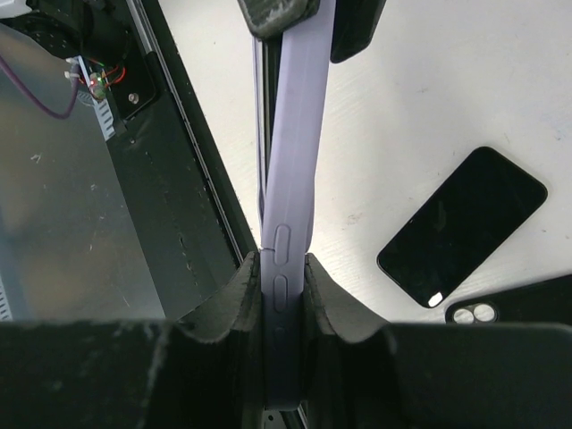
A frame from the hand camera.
1. depth of point [142, 360]
Report lengths in centimeters.
Point [142, 360] lies at roughly 3.1 cm from the camera.
2. depth of point [346, 248]
Report lengths in centimeters.
Point [346, 248] lies at roughly 35.9 cm from the camera.
3. depth of point [369, 28]
Report lengths in centimeters.
Point [369, 28] lies at roughly 10.4 cm from the camera.
4. depth of point [404, 130]
Report lengths in centimeters.
Point [404, 130] lies at roughly 33.3 cm from the camera.
5. depth of point [531, 178]
Report lengths in centimeters.
Point [531, 178] lies at roughly 29.0 cm from the camera.
6. depth of point [369, 29]
Report lengths in centimeters.
Point [369, 29] lies at roughly 10.4 cm from the camera.
7. Distance of point [123, 102] from the lens in centimeters?
The camera is separated from point [123, 102] by 46.8 cm.
